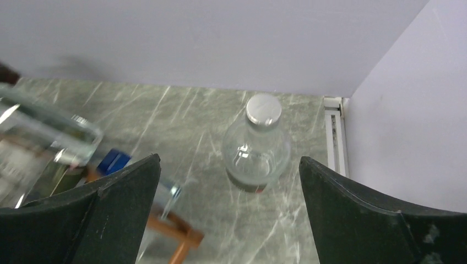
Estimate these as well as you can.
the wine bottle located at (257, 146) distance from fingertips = 0.134 m
